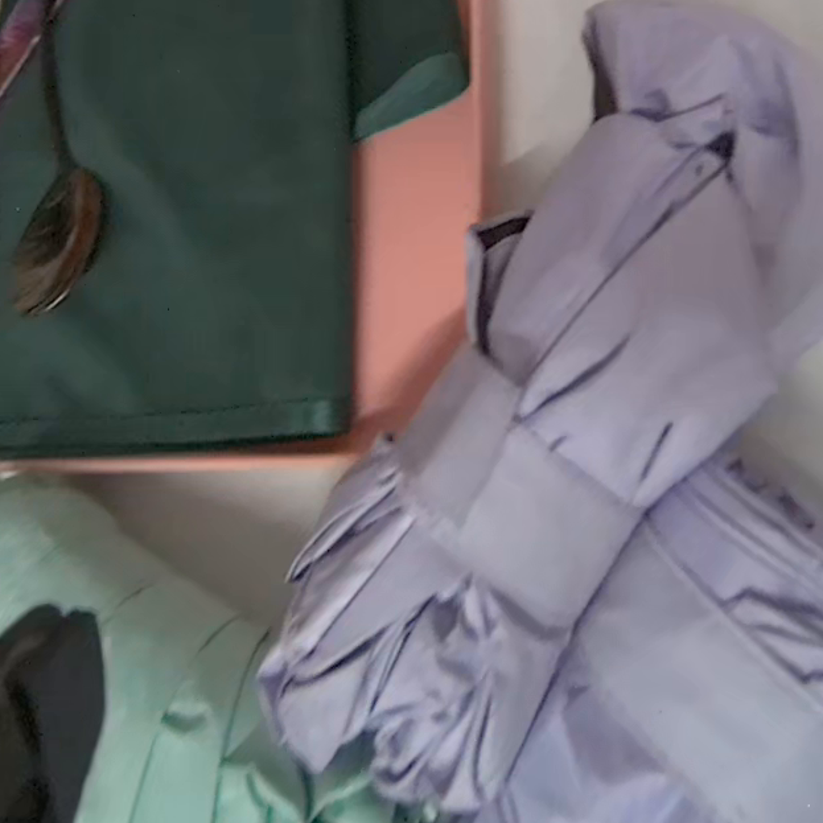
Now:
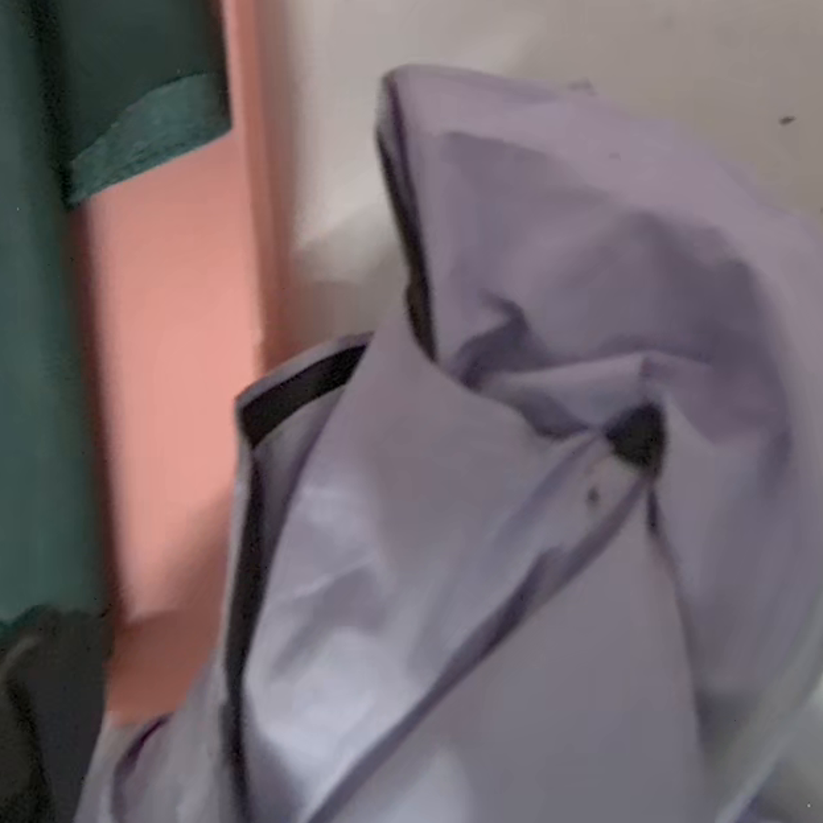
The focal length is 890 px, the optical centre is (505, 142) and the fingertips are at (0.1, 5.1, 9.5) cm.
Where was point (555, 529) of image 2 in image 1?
[679, 187]
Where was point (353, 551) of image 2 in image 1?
[573, 217]
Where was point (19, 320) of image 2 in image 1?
[311, 212]
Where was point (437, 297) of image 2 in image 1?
[620, 94]
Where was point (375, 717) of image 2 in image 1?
[579, 295]
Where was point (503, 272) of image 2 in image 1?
[659, 79]
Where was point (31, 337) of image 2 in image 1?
[319, 221]
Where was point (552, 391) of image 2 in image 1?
[680, 125]
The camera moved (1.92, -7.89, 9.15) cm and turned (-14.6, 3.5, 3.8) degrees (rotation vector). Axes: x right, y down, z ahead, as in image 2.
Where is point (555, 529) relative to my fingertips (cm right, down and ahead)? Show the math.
Same point in image 1: (679, 187)
Lens distortion: small
With the camera's turn undone = (679, 187) rotated by (14.6, -3.5, -3.8) degrees = (621, -52)
Disparity in y = -52 - 529 = -581 px
Pixels from centre = -52 - 142 = -194 px
Depth = (focal length · move down - pixels from centre · move ahead) / disparity = (890 · (-7.89) - (-194) · 9.15) / (-581) = (-7022.1 - (-1775.1)) / (-581) = -5247 / (-581) = 9.0 cm
Right of the camera ≈ 0.5 cm
Down from the camera ≈ 3.7 cm
Offset = (right, down, depth) - fingertips = (0.5, 3.7, 9.0) - (0.1, 5.1, 9.5) = (0.4, -1.4, -0.5) cm
Would the fingertips close on that exact spot? maybe
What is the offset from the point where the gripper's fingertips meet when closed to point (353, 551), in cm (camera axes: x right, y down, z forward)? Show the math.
Same point in image 1: (573, 217)
Lens distortion: small
With the camera's turn undone = (573, 217) rotated by (14.6, -3.5, -3.8) degrees = (516, -14)
Disparity in y = -14 - 551 = -565 px
Pixels from centre = -14 - 142 = -156 px
Depth = (focal length · move down - pixels from centre · move ahead) / disparity = (890 · (-7.89) - (-156) · 9.15) / (-565) = (-7022.1 - (-1427.4)) / (-565) = -5594.7 / (-565) = 9.9 cm
Right of the camera ≈ -1.7 cm
Down from the camera ≈ 4.2 cm
Offset = (right, down, depth) - fingertips = (-1.7, 4.2, 9.9) - (0.1, 5.1, 9.5) = (-1.8, -0.9, 0.4) cm
Would the fingertips close on that exact spot? maybe
